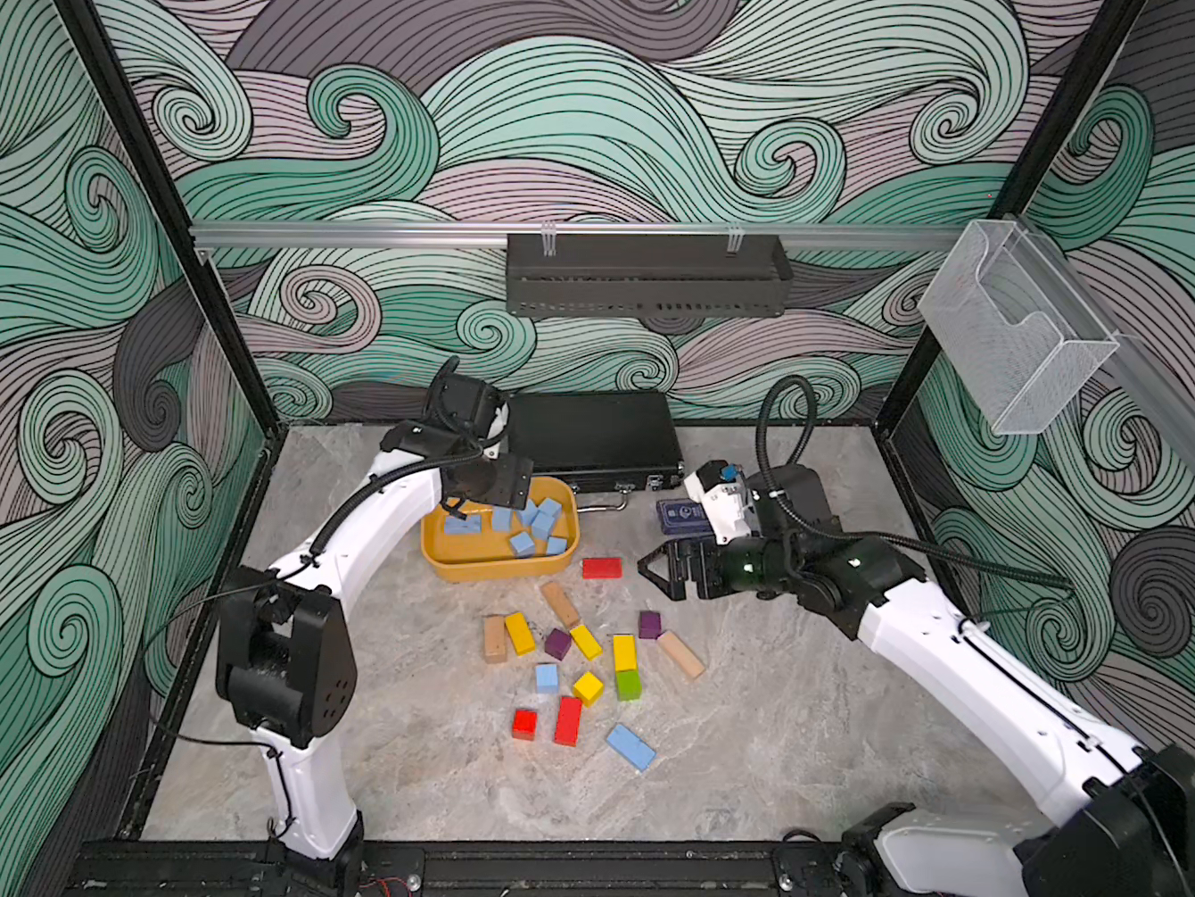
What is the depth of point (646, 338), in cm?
115.8
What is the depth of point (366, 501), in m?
0.57
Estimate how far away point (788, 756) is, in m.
0.85
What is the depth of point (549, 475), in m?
1.09
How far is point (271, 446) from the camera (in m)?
1.26
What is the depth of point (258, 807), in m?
0.81
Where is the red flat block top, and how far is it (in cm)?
(590, 566), 103.9 cm
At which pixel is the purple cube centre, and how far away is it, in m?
(558, 643), 0.931 m
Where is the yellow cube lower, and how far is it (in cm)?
(589, 687), 88.4 cm
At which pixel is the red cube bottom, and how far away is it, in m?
(524, 724), 0.867 m
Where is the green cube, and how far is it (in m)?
(630, 686), 0.908 m
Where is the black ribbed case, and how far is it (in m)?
(554, 431), 1.181 m
